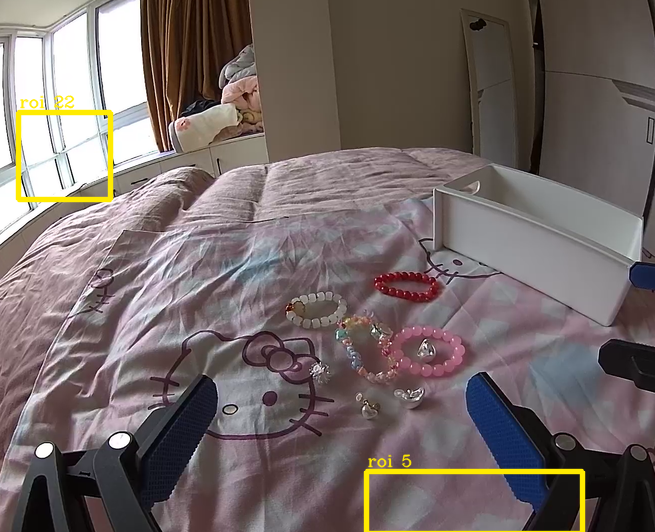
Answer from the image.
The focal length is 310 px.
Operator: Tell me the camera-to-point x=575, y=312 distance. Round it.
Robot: 29 cm.
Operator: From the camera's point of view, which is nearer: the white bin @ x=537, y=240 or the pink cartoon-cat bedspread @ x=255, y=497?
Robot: The pink cartoon-cat bedspread.
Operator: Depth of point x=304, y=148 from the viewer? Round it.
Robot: 152 cm.
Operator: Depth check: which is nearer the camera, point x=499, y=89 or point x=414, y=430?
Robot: Point x=414, y=430.
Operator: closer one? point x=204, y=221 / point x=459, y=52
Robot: Point x=204, y=221.
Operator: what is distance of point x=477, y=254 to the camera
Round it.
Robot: 40 cm.
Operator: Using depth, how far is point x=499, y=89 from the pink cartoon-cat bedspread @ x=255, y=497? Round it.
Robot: 224 cm.
